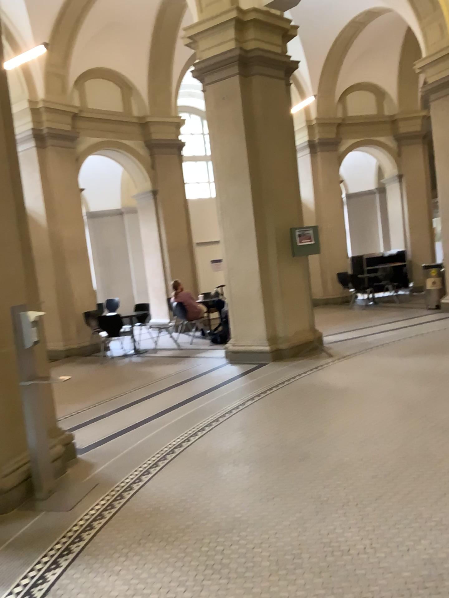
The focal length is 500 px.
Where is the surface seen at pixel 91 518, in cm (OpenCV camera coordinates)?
(-82, 136, 307)

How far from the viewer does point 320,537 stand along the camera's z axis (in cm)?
258

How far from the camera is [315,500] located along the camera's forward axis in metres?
2.97

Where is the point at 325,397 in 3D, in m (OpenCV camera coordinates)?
(0.99, 0.99, 4.95)

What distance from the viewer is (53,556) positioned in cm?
270

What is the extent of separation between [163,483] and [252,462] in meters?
0.65

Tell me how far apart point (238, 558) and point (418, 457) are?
1.54 meters

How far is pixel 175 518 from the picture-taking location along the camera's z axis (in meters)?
2.95

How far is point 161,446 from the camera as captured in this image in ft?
13.6

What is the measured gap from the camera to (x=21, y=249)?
12.5 ft

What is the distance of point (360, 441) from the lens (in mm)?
3768

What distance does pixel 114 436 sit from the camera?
4.49 metres

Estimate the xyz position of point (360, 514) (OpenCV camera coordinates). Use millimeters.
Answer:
(744, 1197, 2762)

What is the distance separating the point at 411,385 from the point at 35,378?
3.52 m

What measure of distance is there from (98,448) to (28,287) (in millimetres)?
1480

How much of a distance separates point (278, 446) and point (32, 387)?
6.10 feet

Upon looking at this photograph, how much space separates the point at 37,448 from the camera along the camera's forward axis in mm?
3434
